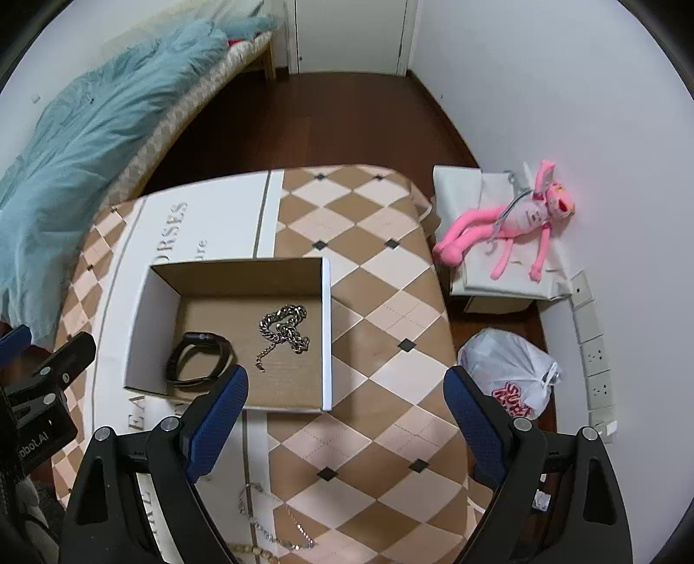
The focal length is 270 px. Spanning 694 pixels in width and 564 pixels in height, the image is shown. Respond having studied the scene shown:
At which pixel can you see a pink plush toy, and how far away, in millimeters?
[516, 217], 574 millimeters

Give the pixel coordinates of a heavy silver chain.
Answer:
(284, 327)

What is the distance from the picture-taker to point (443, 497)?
0.181m

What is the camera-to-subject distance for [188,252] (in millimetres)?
291

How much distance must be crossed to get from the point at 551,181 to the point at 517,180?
0.146m

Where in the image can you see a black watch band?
(197,358)

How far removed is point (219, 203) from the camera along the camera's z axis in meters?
0.326

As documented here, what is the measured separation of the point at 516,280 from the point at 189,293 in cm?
67.5

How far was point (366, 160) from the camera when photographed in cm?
103.2

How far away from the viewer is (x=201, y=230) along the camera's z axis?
1.003ft

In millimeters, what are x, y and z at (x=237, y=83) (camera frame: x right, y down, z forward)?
(-854, -1674, 1486)

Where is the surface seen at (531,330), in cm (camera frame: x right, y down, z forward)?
(57.0, 10.9, 66.8)

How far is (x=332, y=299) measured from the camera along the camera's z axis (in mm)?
271

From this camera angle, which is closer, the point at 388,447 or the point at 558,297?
the point at 388,447

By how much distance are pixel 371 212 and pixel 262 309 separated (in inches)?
6.92

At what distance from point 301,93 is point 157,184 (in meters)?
1.057

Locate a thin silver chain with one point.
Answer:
(269,536)

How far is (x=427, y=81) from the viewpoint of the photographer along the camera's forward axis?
128.6cm

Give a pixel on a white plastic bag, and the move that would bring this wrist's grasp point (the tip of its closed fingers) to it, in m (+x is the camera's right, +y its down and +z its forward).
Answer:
[507, 368], offset (0.383, 0.138, 0.404)

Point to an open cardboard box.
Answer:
(143, 312)

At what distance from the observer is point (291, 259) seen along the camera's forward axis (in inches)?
8.33

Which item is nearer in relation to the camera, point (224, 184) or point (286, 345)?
point (286, 345)

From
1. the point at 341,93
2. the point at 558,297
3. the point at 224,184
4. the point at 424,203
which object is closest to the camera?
the point at 224,184
